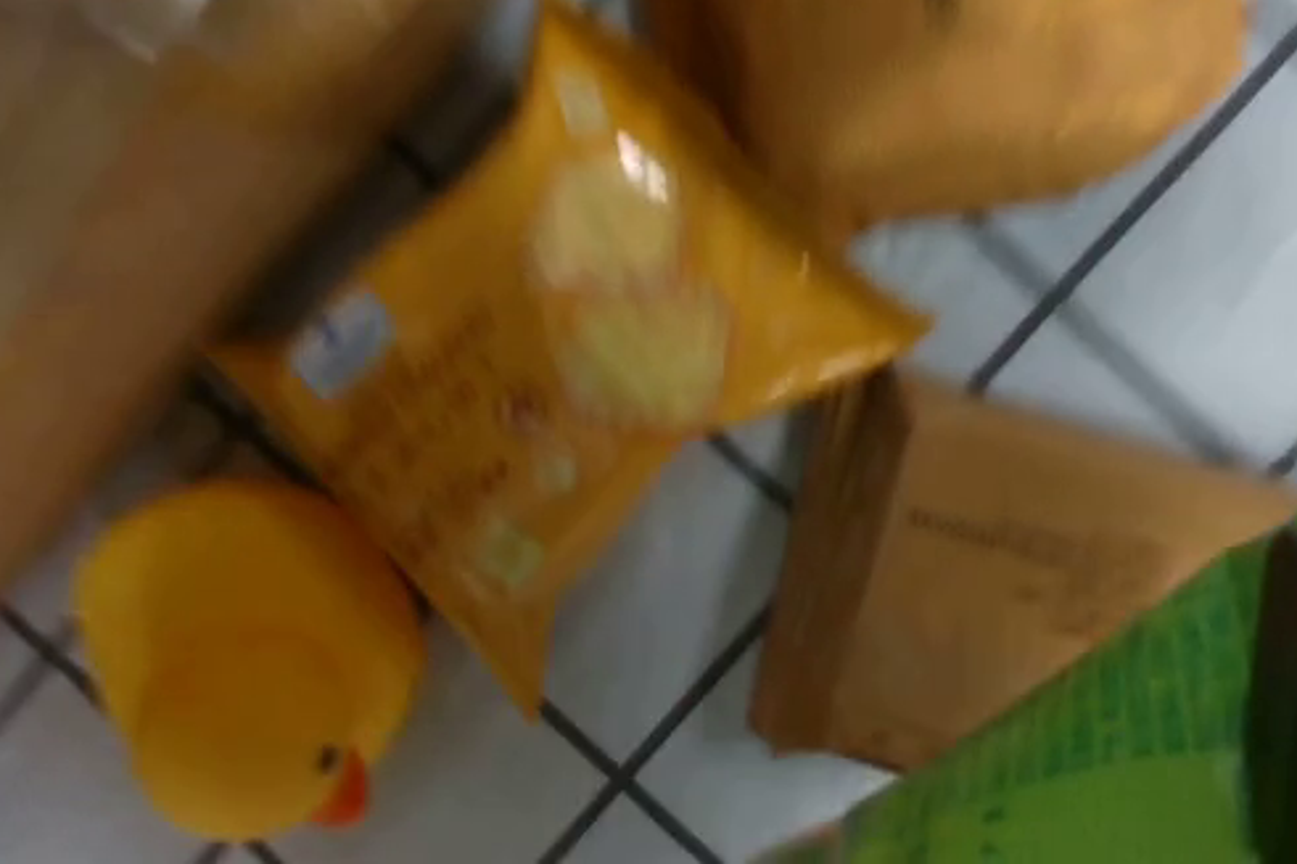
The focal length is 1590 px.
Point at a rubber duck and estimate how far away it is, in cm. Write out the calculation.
Position in the image: (246, 696)
Edges: (99, 699), (418, 614)
Size in pixels = sqrt((418 - 99)**2 + (699 - 614)**2) = 330 px
Actual size ~ 4.6 cm
Depth = focal length * actual size / size in pixels = 1590 * 4.6 / 330 = 22.2 cm
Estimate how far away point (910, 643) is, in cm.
23.2
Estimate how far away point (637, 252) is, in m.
0.222
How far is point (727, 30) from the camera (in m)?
0.227
